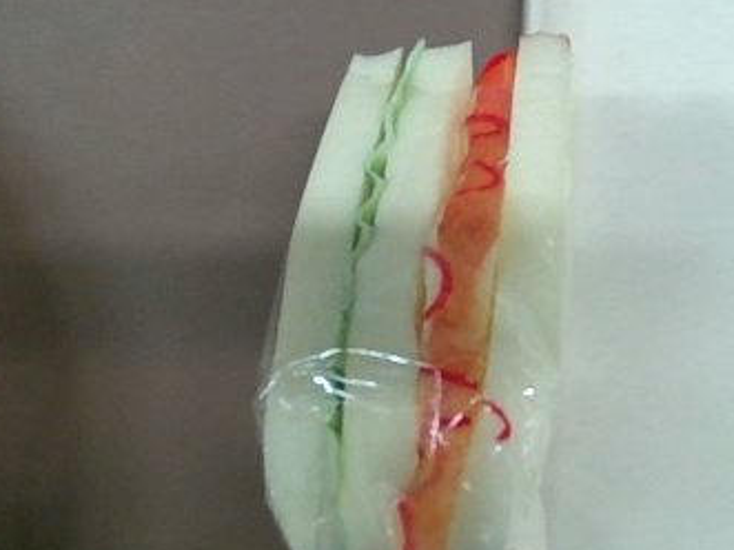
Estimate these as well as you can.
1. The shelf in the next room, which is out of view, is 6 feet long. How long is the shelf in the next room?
6 feet
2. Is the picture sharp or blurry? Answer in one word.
Blurry
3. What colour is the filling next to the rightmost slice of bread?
Orange with red strips
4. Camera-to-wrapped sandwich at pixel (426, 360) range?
The wrapped sandwich at pixel (426, 360) appears at a camera distance of 0.129 meters.
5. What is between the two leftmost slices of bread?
A thin, wavy green layer that looks like lettuce is between them.
